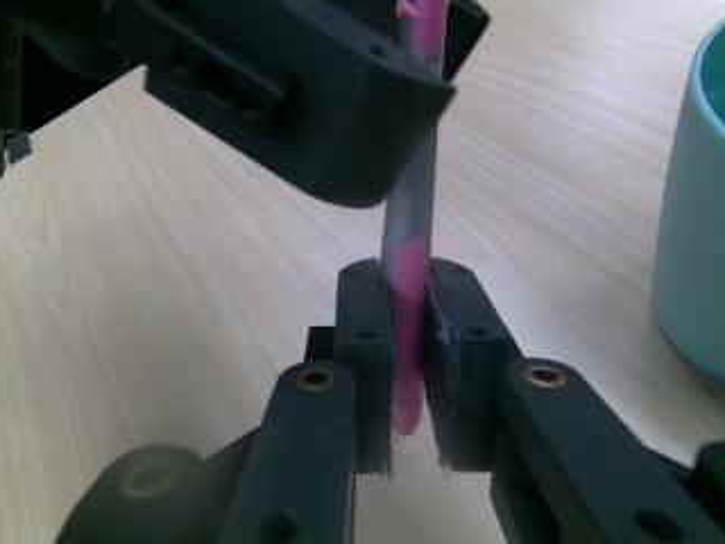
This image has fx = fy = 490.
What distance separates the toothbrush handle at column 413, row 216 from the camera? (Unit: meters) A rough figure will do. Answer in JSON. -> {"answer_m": 0.08}
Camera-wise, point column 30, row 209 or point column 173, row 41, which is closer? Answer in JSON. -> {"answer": "point column 173, row 41"}
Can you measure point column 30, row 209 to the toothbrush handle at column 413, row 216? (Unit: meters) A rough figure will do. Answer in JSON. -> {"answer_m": 0.39}
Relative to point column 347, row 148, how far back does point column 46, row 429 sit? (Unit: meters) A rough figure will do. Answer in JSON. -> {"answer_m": 0.17}
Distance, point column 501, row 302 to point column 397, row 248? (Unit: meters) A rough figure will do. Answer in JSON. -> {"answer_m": 0.14}
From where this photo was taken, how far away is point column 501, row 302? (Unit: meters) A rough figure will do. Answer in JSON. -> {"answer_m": 0.21}
